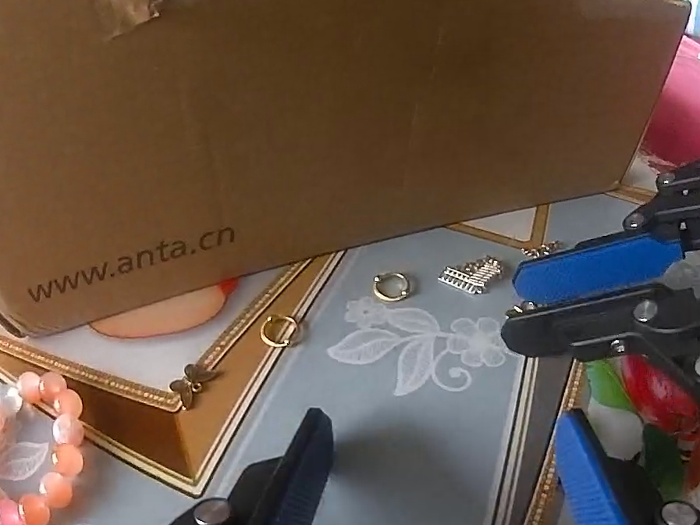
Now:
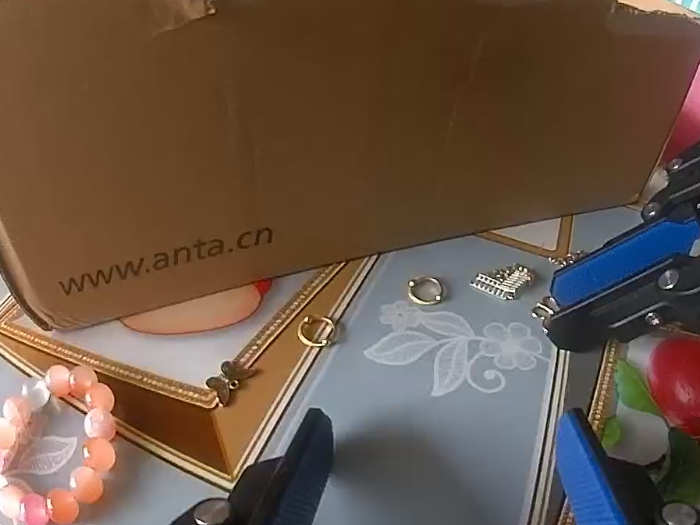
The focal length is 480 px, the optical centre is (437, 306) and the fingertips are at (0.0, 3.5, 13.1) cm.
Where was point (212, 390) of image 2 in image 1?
[176, 393]
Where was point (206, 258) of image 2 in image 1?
[169, 260]
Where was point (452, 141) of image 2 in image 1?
[413, 133]
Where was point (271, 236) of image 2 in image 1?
[233, 236]
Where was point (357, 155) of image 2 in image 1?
[313, 152]
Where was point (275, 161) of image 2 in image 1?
[228, 161]
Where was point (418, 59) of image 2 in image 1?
[373, 51]
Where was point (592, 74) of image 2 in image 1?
[563, 59]
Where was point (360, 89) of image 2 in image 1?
[314, 84]
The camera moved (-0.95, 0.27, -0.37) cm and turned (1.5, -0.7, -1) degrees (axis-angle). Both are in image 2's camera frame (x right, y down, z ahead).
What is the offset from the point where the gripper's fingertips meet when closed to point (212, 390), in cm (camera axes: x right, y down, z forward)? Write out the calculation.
Match in image 1: (176, 393)
Lens distortion: too large to triangulate
Depth by eye ≈ 13.0 cm
Right of the camera ≈ -6.7 cm
Down from the camera ≈ 2.5 cm
From the fingertips = (right, down, depth) - fingertips = (-6.7, 2.5, 13.0) - (0.0, 3.5, 13.1) = (-6.7, -1.0, -0.1) cm
Is that point where the fingertips would close? no
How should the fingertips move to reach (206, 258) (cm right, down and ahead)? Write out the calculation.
Match in image 1: (169, 260)
Lens distortion: too large to triangulate
Depth by eye ≈ 14.2 cm
Right of the camera ≈ -7.5 cm
Down from the camera ≈ -1.6 cm
From the fingertips = (right, down, depth) - fingertips = (-7.5, -1.6, 14.2) - (0.0, 3.5, 13.1) = (-7.5, -5.1, 1.1) cm
Is that point where the fingertips would close? no
